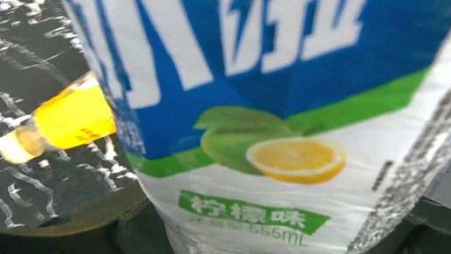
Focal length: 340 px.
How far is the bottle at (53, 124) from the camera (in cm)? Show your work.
True size ≈ 4.6 cm
Edge pixels: (40, 105), (69, 148)
Apparent size = sqrt((69 - 40)^2 + (148 - 105)^2) = 52 px
Depth = focal length * true size / apparent size = 340 * 4.6 / 52 = 30.1 cm
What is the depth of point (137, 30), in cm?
4.9
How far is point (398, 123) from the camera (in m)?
0.054
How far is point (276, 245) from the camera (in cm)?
8.6
